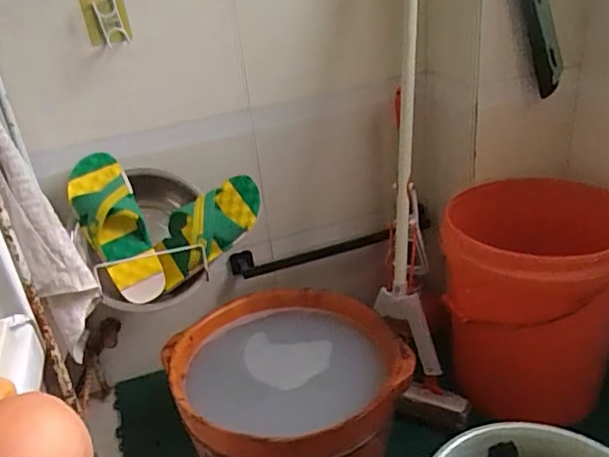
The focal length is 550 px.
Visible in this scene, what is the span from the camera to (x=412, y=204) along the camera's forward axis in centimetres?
102.1

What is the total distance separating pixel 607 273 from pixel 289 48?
2.265 ft

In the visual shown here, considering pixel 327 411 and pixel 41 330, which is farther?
pixel 327 411

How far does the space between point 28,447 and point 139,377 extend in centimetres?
81.0

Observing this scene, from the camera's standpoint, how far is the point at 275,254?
120.2 centimetres

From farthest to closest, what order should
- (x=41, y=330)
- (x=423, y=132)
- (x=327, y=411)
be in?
(x=423, y=132), (x=327, y=411), (x=41, y=330)

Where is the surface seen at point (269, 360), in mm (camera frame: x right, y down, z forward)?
(-61, 229, 962)

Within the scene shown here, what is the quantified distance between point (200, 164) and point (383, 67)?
0.40 meters

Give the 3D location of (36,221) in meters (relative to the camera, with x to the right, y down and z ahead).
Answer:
(-0.389, -0.011, 0.787)

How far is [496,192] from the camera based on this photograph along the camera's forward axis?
105.9 centimetres

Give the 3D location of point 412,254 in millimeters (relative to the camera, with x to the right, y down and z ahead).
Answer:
(201, 49, 1050)

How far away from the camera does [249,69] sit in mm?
1122

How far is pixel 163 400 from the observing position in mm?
1162

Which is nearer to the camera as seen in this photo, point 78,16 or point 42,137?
point 78,16

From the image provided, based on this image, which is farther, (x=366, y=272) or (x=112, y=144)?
(x=366, y=272)

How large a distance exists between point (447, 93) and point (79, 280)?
2.481 feet

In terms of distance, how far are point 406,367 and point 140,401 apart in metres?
0.62

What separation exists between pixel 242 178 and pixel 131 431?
1.957ft

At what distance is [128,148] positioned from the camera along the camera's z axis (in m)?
1.00

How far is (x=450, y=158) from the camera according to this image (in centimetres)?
115.2

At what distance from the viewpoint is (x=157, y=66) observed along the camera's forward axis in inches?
36.65

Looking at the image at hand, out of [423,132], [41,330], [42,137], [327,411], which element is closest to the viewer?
[41,330]

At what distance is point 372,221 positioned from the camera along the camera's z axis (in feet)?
4.00
